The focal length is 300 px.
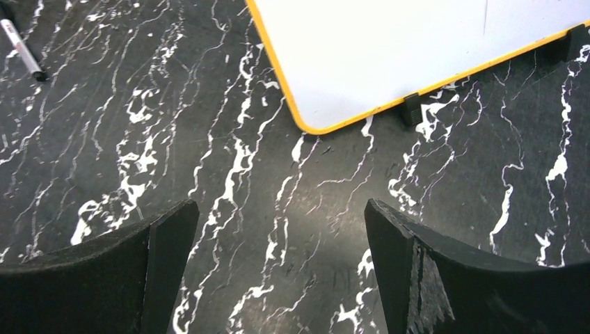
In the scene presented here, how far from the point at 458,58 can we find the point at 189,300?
327 mm

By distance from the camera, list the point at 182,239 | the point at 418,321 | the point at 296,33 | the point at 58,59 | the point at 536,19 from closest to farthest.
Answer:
the point at 418,321 < the point at 182,239 < the point at 296,33 < the point at 536,19 < the point at 58,59

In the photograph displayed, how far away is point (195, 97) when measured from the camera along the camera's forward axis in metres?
0.327

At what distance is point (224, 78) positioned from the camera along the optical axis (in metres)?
0.328

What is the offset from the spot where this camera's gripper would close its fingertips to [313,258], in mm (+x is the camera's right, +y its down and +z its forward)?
(24, 64, 129)

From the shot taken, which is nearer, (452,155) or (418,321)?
(418,321)

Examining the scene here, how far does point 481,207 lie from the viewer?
0.899 ft

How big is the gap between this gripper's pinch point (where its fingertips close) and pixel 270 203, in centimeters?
14.6

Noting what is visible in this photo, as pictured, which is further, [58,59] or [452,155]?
[58,59]

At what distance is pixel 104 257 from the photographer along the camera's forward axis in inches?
3.25

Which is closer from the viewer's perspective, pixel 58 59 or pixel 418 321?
pixel 418 321

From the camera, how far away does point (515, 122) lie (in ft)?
0.943

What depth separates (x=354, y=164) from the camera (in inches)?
11.58

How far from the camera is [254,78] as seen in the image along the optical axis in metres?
0.325

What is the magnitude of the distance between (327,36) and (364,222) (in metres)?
0.164

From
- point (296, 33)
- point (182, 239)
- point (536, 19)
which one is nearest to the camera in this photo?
point (182, 239)

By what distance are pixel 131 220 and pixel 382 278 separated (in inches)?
10.66

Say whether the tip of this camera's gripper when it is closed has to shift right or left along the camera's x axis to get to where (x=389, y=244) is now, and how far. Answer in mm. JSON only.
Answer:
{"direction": "right", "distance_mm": 42}

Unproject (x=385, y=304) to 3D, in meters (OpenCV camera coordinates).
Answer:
(0.036, 0.054, 0.120)

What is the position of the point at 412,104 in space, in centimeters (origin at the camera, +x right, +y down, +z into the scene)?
(10.5, -5.9, 27.0)

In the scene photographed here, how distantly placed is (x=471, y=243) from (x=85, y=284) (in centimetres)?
28.9

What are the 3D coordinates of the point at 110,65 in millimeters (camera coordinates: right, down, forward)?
(-214, -121, 347)

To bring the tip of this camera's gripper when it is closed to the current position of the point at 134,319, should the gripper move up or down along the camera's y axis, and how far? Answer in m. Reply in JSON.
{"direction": "down", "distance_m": 0.026}

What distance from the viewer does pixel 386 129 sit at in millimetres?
299

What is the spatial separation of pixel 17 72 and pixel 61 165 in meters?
0.141

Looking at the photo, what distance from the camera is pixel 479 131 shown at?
289 mm

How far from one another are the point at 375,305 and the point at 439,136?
170 mm
